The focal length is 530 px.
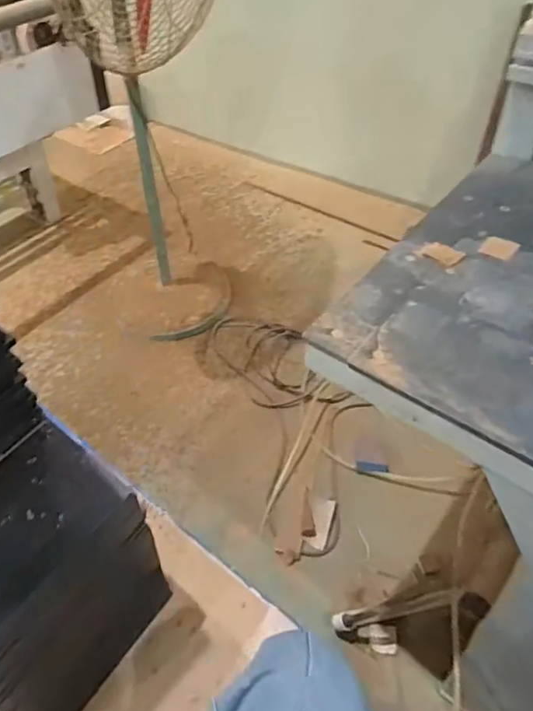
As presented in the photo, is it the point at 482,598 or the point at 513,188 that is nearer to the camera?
the point at 513,188

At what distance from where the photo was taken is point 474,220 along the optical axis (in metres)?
0.791

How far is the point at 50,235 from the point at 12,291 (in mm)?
368

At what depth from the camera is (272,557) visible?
4.043 feet

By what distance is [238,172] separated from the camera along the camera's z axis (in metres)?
2.216

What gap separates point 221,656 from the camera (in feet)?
3.259

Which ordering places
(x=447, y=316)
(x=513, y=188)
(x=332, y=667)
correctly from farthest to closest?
1. (x=513, y=188)
2. (x=447, y=316)
3. (x=332, y=667)

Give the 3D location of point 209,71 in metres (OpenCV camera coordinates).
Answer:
(-0.257, -1.266, 2.204)

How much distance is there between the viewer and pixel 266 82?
219.1 cm

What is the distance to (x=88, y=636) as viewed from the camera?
823mm

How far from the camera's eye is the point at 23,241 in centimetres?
193.8

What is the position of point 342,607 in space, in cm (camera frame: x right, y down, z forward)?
(13.2, 47.9, 116.9)

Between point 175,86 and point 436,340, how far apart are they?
2.133m

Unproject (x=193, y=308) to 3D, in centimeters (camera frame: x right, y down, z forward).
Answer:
(-24.0, -15.5, 164.8)

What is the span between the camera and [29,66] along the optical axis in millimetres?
1257

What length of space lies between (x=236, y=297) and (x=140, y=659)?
102.7 centimetres

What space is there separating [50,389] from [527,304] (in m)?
1.264

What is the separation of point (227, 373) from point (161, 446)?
1.002 ft

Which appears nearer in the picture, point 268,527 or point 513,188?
point 513,188

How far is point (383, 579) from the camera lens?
1215 mm

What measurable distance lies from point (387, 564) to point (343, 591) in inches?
4.63

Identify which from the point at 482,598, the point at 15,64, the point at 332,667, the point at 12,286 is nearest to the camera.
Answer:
the point at 332,667
